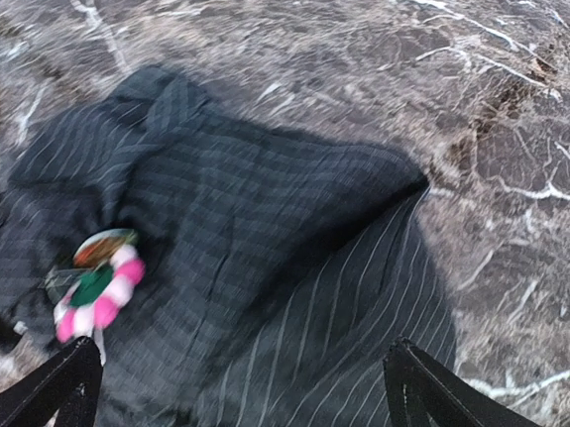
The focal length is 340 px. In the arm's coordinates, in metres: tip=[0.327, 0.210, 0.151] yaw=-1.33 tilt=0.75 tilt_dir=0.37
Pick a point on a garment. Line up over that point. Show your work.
Garment: pixel (283, 249)
Spot straight below the gripper: (262, 333)
Offset right in the picture: about 0.010 m
Offset up in the picture: about 0.043 m
Picture right, in the arm's axes = (cos(yaw), sin(yaw)) = (cos(-1.33), sin(-1.33)) = (0.238, -0.971)
Picture up, in the arm's axes = (-sin(yaw), cos(yaw)) = (0.971, 0.238)
Move = offset right * picture right + offset up * picture up = 0.010 * (0.238, -0.971) + 0.043 * (0.971, 0.238) = (0.044, 0.001) m
Target = tip + move = (0.327, 0.210) + (0.044, 0.001) = (0.371, 0.211) m
Length of the move = sqrt(0.044^2 + 0.001^2) = 0.044 m
Lined up before the move (within 0.02 m)? 0.044 >= 0.02, so no
